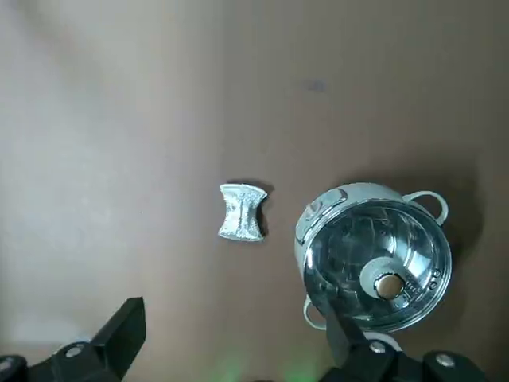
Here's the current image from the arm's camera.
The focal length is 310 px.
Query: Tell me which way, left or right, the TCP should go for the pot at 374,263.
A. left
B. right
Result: B
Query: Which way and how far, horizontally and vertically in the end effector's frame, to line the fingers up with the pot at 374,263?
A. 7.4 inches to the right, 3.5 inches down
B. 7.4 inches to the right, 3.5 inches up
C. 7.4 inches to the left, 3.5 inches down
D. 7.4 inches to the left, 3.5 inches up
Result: A
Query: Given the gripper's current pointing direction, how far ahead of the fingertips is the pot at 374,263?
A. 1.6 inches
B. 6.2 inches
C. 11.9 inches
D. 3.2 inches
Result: C
